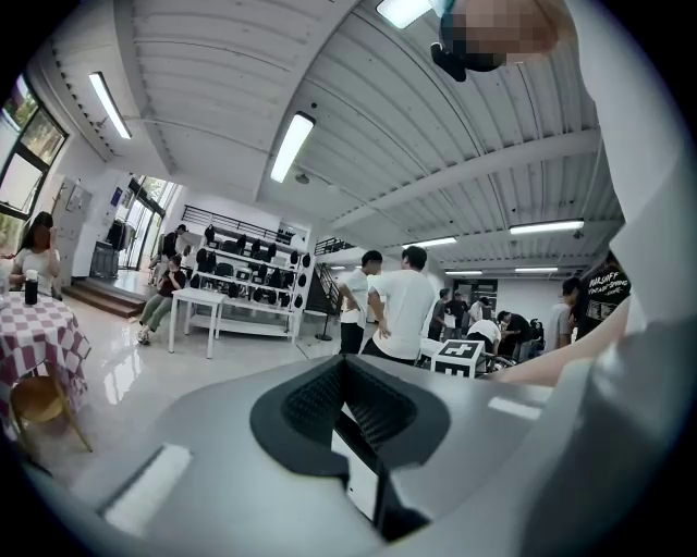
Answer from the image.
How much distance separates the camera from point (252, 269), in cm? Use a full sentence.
In camera coordinates, point (252, 269) has a depth of 290.8 cm.

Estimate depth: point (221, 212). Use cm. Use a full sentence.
From the lens, point (221, 212) is about 596.5 cm away.

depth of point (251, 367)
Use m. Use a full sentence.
Point (251, 367) appears at a camera distance of 1.799 m.

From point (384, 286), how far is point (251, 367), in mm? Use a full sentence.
Point (251, 367) lies at a distance from point (384, 286) of about 1978 mm.

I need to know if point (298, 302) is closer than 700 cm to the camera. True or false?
True

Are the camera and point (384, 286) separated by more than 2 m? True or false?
False

